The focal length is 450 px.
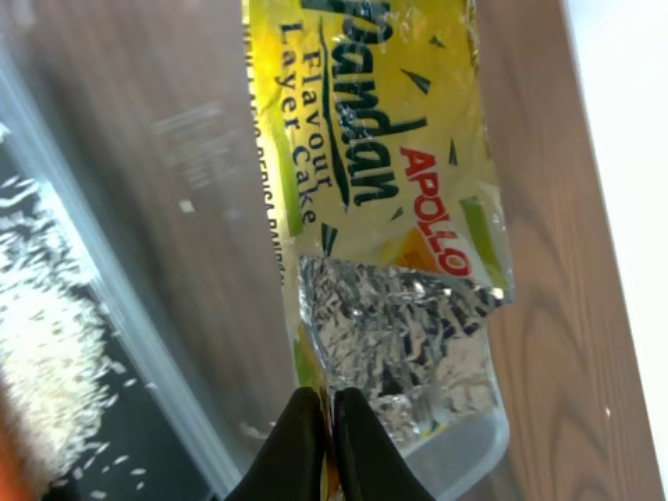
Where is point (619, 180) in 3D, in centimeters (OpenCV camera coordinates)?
(23.3, -5.7, 36.8)

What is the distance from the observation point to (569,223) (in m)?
0.37

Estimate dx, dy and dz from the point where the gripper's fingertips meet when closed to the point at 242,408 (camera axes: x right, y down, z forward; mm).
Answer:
(-53, 62, 177)

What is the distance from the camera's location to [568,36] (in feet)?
1.14

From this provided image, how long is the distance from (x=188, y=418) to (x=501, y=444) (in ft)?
0.84

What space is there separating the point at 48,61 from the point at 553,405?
43.7 centimetres

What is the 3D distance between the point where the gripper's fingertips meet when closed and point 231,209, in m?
0.18

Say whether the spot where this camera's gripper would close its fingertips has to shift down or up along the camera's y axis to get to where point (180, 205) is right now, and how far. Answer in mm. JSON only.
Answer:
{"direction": "up", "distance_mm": 58}

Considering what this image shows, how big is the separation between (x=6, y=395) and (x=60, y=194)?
0.10 metres

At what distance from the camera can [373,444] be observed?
0.223 feet

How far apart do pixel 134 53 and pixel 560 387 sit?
407 mm

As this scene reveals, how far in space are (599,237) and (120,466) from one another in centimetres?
39.7

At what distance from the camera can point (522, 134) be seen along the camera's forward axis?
0.34 meters

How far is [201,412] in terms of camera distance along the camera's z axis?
0.26 m

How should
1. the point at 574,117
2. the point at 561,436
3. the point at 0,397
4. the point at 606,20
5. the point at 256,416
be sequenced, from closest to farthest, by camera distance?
the point at 0,397, the point at 256,416, the point at 606,20, the point at 574,117, the point at 561,436

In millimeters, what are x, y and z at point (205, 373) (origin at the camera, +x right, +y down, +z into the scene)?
(-74, 71, 260)

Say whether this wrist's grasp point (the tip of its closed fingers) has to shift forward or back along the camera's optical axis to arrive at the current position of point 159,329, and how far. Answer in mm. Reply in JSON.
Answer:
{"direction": "forward", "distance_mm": 151}

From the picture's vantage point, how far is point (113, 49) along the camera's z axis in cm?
22.1

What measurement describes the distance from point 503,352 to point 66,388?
0.30 metres

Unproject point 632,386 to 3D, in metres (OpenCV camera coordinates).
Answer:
(0.290, 0.132, 0.438)

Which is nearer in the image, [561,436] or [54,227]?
[54,227]

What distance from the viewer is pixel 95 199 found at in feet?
0.74

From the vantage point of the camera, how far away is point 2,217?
0.21 m

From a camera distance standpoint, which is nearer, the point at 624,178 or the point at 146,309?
the point at 146,309

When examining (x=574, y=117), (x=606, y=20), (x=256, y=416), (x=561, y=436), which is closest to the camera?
(x=256, y=416)

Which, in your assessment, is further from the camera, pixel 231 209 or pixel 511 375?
pixel 511 375

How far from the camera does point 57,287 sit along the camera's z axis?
222 mm
